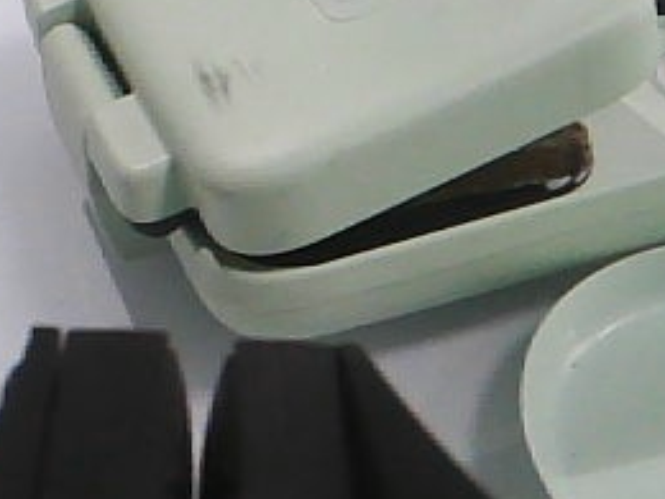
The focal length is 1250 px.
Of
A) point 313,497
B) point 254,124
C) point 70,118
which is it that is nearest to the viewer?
point 313,497

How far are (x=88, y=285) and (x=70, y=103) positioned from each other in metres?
0.073

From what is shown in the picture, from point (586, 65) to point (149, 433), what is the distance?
327 millimetres

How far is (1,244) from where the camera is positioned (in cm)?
51.1

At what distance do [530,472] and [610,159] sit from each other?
0.112 metres

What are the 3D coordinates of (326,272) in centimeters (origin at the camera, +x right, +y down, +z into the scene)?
(-0.2, 0.7, 40.9)

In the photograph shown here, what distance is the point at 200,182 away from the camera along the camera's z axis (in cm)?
39.5

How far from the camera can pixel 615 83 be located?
16.17 inches

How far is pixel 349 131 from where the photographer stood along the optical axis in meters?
0.390

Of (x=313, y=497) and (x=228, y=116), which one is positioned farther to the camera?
(x=228, y=116)

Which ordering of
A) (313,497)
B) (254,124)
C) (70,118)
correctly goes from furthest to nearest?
(70,118)
(254,124)
(313,497)

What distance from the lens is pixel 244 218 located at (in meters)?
0.391

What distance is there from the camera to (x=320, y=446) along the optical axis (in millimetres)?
100

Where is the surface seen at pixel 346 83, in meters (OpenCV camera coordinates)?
(0.005, -0.053, 0.402)

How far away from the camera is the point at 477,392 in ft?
1.455

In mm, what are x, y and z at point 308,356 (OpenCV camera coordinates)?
(-2, 9, 112)

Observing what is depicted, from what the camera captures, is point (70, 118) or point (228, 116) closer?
point (228, 116)

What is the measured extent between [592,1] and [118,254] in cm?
20.4

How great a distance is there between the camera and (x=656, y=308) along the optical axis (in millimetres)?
464

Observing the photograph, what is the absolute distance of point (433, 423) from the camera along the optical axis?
433 mm

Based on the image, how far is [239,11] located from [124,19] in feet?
0.162

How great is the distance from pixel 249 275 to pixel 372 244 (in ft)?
0.139
